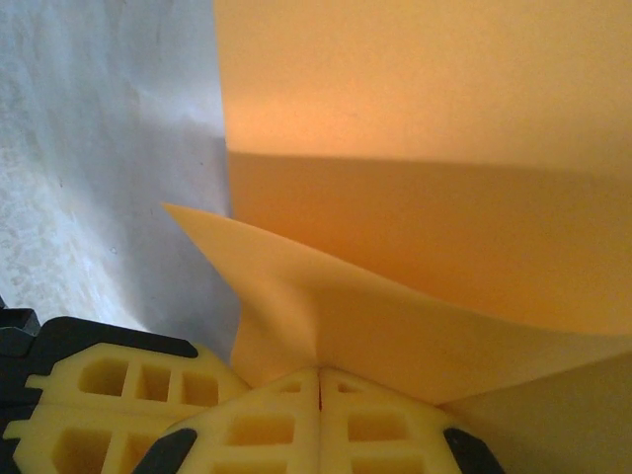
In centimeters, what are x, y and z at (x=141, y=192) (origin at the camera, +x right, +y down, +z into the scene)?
(-6.1, -1.7, 13.5)

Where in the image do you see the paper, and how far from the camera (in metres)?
(425,128), 0.061 metres

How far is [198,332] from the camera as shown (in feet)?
0.438

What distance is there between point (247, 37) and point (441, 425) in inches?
3.30

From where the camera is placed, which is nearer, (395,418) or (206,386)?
(395,418)

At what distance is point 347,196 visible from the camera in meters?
0.074

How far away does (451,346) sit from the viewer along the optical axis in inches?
2.62

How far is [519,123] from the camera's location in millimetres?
52

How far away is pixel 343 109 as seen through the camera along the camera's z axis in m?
0.070

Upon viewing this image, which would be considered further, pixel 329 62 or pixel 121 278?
pixel 121 278

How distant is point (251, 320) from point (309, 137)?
0.179 feet

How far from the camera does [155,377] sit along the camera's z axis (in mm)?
104

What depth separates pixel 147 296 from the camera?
156 millimetres

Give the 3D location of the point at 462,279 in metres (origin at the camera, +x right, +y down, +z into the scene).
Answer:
(0.024, 0.006, 0.063)

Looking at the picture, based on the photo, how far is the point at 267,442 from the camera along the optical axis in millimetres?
72

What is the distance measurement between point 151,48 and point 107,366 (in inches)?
3.42

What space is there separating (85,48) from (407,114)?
5.09 inches

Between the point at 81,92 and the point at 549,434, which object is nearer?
the point at 549,434
